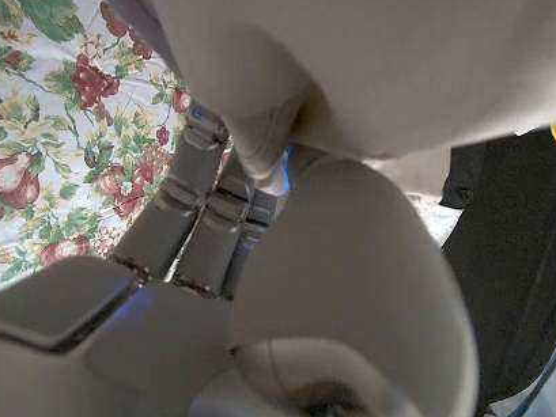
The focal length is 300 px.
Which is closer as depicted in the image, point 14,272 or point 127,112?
point 14,272

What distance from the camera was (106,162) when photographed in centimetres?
63.2

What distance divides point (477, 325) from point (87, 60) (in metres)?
1.993

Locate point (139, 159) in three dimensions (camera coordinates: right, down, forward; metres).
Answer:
(-0.316, -0.102, 0.700)

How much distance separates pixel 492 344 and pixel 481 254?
45.9 cm

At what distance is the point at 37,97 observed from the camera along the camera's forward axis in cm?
49.2

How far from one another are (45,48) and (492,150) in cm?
193.8

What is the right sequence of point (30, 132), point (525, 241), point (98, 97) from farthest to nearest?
point (525, 241) > point (98, 97) > point (30, 132)

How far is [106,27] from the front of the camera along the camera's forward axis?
1.816 ft

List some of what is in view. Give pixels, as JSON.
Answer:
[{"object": "beige cloth", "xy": [424, 55]}]

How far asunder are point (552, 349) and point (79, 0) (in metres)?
2.249

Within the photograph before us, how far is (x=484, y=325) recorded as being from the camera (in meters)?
1.622

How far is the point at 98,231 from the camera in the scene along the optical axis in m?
0.671

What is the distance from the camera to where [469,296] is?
1.652m

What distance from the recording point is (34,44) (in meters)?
0.470

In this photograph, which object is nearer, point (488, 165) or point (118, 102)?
point (118, 102)

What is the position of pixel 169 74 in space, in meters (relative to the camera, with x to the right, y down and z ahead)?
(-0.245, -0.279, 0.702)

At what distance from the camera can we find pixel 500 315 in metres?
1.596
